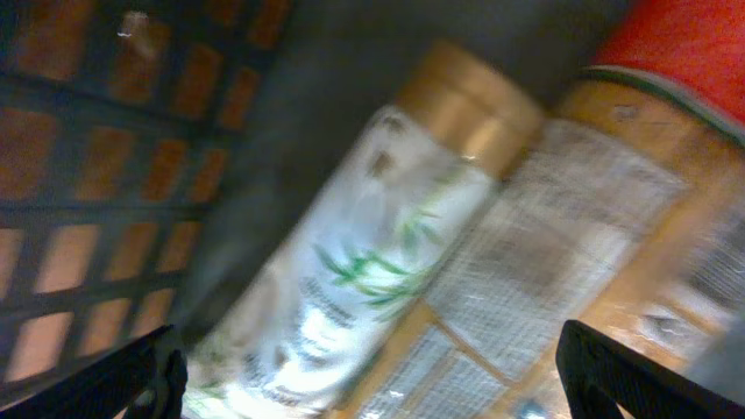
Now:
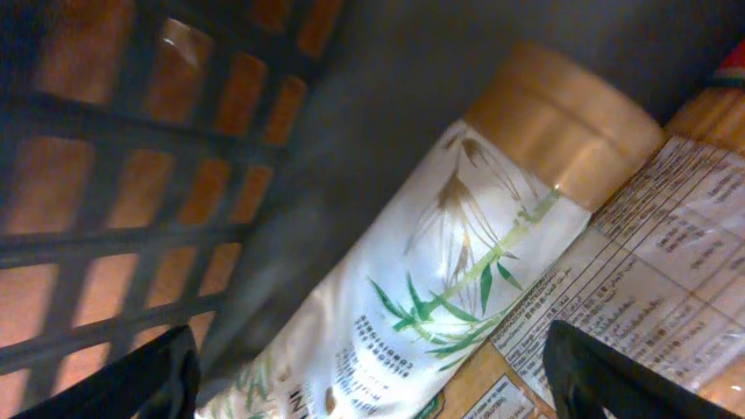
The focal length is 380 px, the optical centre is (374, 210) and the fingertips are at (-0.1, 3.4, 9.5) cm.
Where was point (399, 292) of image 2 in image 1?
[340, 248]
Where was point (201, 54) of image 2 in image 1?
[159, 45]
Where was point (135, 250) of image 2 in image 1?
[96, 222]
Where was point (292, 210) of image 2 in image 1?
[247, 188]
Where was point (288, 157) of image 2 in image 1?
[244, 140]
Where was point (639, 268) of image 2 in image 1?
[535, 224]
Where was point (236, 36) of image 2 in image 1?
[192, 29]
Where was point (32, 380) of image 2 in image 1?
out of view
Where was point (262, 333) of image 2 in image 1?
[217, 305]
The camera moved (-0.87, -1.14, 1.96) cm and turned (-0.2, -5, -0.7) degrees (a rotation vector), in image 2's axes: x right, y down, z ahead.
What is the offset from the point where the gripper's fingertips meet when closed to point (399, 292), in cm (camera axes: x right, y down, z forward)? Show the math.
In image 1: (340, 248)
Lens distortion: small
Without the rotation = (340, 248) rotated by (0.2, 5, 0.7) degrees = (373, 246)
Disparity in y = 246 - 292 = -46 px
Pixels from centre = 246 - 210 = 36 px
Depth = (focal length * move down - pixels from centre * move ahead) / disparity = (380 * (-1.14) - 36 * 1.96) / (-46) = (-433.2 - 70.56) / (-46) = -503.76 / (-46) = 11.0 cm
Right of the camera = (x - centre x) * depth / focal length = (399 - 374) * 11.0 / 380 = 0.7 cm
Down from the camera = (y - centre y) * depth / focal length = (292 - 210) * 11.0 / 380 = 2.4 cm
From the fingertips = (right, down, depth) - fingertips = (0.7, 2.4, 11.0) - (-0.1, 3.4, 9.5) = (0.8, -1.0, 1.5) cm
Is that point where the fingertips would close? no
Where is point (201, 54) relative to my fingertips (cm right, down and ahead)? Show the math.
In image 1: (159, 45)
Lens distortion: small
Without the rotation = (159, 45) rotated by (0.2, 5, 0.7) degrees = (202, 48)
Disparity in y = 48 - 54 = -6 px, too small to triangulate
Estimated depth ≈ 12.5 cm
Right of the camera = (x - centre x) * depth / focal length = (201 - 374) * 12.5 / 380 = -5.7 cm
Down from the camera = (y - centre y) * depth / focal length = (54 - 210) * 12.5 / 380 = -5.1 cm
From the fingertips = (right, down, depth) - fingertips = (-5.7, -5.1, 12.5) - (-0.1, 3.4, 9.5) = (-5.6, -8.5, 3.0) cm
Is that point where the fingertips would close? no
